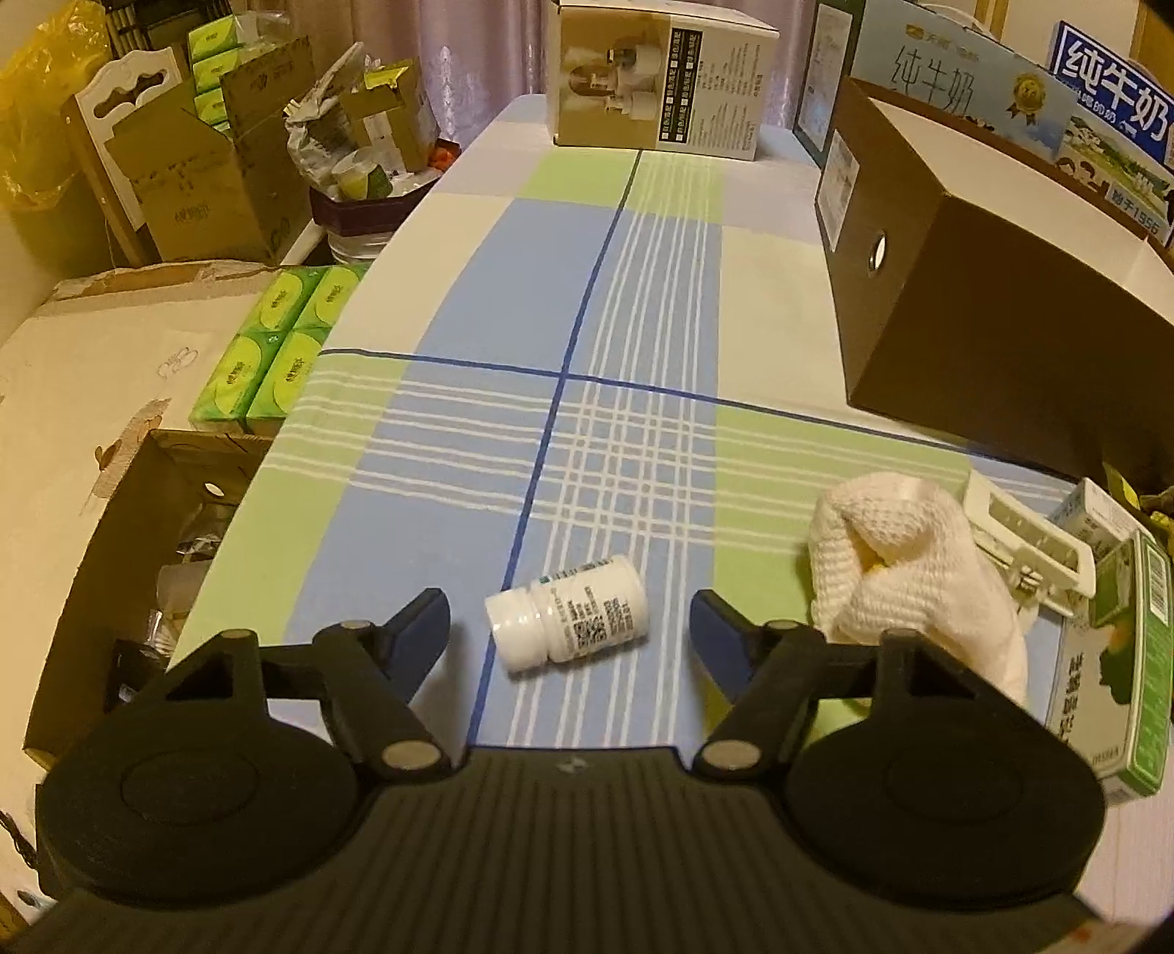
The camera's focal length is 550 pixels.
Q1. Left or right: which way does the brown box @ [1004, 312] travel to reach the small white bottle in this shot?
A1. Left.

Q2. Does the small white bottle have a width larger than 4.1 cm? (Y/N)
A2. N.

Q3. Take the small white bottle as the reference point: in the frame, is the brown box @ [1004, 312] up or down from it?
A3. Up.

